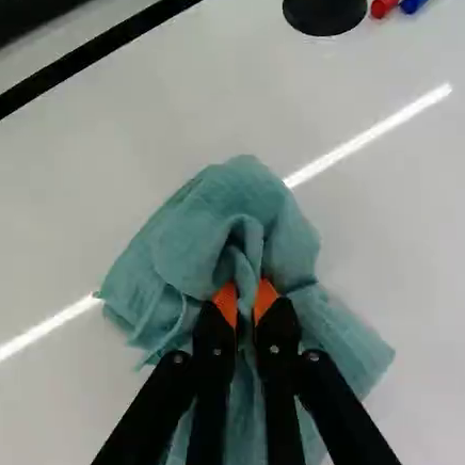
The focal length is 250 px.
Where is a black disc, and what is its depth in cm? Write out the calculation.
Pixel: (324, 9)
Edge pixels: (283, 10), (367, 10)
Size in the image = 367 - 283 = 84 px
Actual size: about 9.0 cm
Distance = focal length * actual size / size in the image = 250 * 9.0 / 84 = 26.8 cm
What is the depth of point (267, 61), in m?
0.27
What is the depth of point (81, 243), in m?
0.24
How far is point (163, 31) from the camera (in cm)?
28.8
